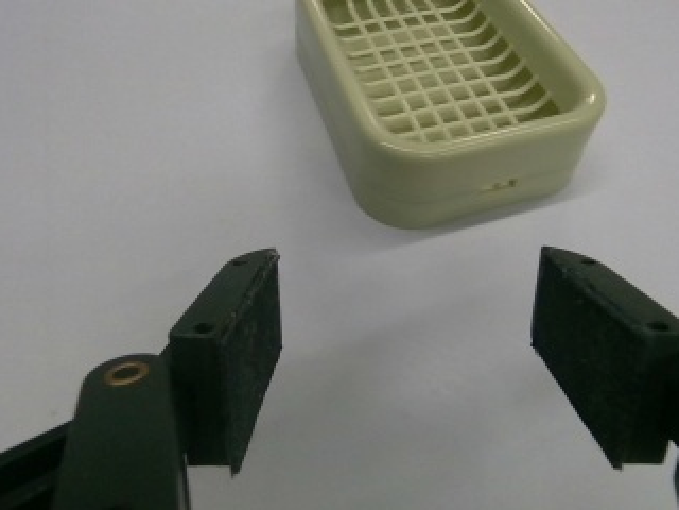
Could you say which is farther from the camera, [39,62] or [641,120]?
[39,62]

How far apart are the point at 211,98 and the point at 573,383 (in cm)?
17.2

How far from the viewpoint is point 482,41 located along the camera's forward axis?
18.4 cm

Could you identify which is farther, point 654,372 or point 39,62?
point 39,62

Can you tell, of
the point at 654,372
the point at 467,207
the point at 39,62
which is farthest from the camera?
the point at 39,62

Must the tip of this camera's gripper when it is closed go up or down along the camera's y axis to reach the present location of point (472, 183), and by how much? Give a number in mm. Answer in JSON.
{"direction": "up", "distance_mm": 30}

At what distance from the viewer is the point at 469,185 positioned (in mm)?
148

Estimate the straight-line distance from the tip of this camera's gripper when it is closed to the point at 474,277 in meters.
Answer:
0.045

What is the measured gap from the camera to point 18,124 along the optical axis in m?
0.187

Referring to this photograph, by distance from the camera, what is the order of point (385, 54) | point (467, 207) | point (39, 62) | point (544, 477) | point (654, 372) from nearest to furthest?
1. point (654, 372)
2. point (544, 477)
3. point (467, 207)
4. point (385, 54)
5. point (39, 62)

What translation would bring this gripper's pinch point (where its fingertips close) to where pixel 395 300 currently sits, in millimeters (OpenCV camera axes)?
(3, 7, 30)

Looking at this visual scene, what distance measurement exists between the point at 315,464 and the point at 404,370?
0.035 m

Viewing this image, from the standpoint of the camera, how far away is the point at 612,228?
0.156 m

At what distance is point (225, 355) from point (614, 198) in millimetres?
155

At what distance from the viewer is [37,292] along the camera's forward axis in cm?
14.7

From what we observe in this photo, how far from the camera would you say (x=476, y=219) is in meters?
0.159

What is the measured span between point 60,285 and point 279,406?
0.265 ft

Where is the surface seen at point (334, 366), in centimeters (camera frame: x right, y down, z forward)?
(-0.1, 3.2, 13.3)

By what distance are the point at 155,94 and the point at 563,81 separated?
0.523 feet

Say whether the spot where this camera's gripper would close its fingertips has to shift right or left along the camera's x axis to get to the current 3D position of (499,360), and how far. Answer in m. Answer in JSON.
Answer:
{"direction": "right", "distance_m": 0.032}

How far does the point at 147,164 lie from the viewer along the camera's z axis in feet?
0.574

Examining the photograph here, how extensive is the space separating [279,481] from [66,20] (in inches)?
9.12

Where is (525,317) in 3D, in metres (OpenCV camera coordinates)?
(0.057, 0.019, 0.139)

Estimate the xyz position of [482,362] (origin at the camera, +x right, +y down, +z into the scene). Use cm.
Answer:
(4.2, 3.1, 13.2)

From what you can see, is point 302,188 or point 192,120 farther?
point 192,120

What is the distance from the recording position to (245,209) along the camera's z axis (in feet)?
0.535

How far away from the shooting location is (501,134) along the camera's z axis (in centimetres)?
13.8
